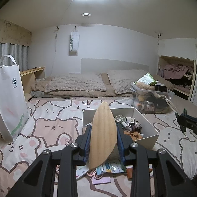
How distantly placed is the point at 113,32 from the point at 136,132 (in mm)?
1395

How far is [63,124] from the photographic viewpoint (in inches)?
21.24

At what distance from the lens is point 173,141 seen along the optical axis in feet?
1.203

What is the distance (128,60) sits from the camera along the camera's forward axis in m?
1.357

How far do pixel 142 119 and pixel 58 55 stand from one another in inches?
51.67

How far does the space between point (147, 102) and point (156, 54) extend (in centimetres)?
132.2

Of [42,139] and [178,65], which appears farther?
[178,65]

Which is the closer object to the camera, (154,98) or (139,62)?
(154,98)

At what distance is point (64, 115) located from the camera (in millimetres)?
639

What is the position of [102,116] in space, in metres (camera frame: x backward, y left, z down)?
(-0.119, -0.005, 0.024)

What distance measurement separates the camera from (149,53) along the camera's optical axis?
1.351 m

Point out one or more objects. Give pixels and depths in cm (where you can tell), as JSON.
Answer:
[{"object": "white open box", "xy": [151, 123]}, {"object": "wooden shelf", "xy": [31, 71], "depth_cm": 81.3}, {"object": "white tote bag", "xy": [7, 98]}, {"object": "cartoon quilt", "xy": [51, 125], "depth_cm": 50.4}, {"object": "clear plastic bin", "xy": [151, 100]}]

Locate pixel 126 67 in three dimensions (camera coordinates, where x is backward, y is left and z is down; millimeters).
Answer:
(-1387, -438, -496)

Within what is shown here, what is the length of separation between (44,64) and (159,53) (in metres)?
2.002

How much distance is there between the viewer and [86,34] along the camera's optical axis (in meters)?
1.111

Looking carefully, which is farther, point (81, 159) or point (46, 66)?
point (46, 66)

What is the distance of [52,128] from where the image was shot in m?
0.491

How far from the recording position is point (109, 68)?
135.2cm
